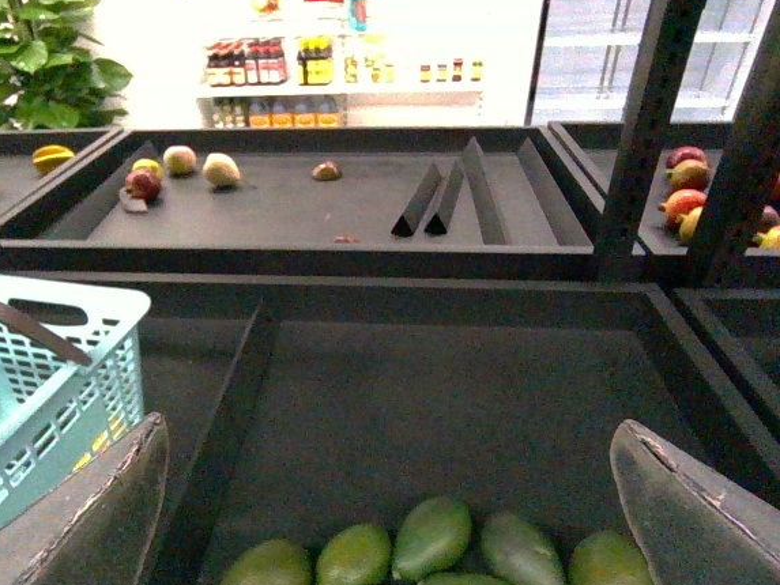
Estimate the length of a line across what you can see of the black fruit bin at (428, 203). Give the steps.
Real size: about 113.6 cm
Opposite edges: (47, 196), (591, 204)
Size in pixels = sqrt((591 - 47)^2 + (204 - 196)^2) = 544 px
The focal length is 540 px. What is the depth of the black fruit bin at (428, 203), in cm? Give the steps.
Depth = focal length * real size / size in pixels = 540 * 113.6 / 544 = 112.8 cm
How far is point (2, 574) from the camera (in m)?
0.06
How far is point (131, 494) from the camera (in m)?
0.08
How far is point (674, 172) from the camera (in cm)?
119.0
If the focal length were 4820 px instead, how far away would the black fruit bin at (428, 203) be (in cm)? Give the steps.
Depth = focal length * real size / size in pixels = 4820 * 113.6 / 544 = 1006.5 cm
